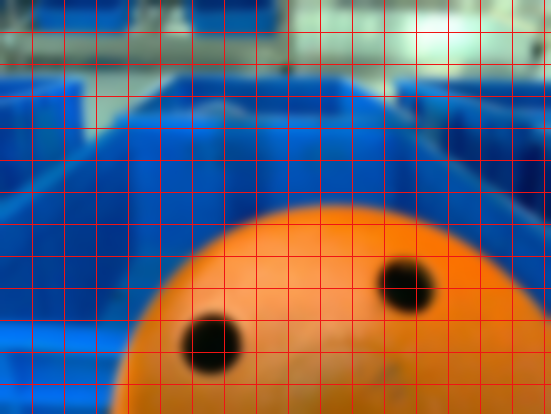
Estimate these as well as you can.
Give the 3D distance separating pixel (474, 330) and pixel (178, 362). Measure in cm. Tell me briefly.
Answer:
It comes to 4.1 centimeters.
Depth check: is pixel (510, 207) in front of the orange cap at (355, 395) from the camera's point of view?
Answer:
no
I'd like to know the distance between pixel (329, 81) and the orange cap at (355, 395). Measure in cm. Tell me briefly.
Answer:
99.2 centimeters or so.
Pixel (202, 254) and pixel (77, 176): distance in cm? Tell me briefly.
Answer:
roughly 33.8 centimeters
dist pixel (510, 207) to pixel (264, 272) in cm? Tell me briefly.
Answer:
Just about 30.1 centimeters.
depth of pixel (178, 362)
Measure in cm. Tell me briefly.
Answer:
Depth: 7.1 centimeters.
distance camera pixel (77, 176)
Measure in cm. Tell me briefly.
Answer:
Pixel (77, 176) sits about 39.8 centimeters away.
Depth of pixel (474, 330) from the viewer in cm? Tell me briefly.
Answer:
I'd say 7.3 centimeters.
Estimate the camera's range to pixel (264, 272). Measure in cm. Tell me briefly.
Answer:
It's 7.8 centimeters away.
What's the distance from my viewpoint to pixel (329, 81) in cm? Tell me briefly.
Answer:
Close to 101.9 centimeters.
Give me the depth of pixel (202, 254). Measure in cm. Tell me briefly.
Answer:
Pixel (202, 254) sits about 9.3 centimeters away.
